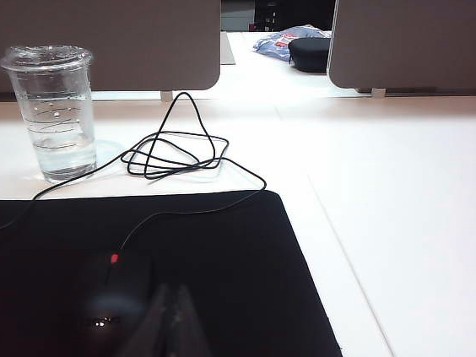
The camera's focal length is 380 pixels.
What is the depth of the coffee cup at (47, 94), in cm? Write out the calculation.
Real span ≈ 15.8 cm
Endpoints: (45, 47), (51, 182)
Span in pixels = √((51 - 45)² + (182 - 47)²) = 135 px
Distance from the camera = focal length × real span / span in pixels = 380 × 15.8 / 135 = 44.5 cm
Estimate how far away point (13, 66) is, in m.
0.390
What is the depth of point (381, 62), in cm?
71.0
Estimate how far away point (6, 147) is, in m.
0.556
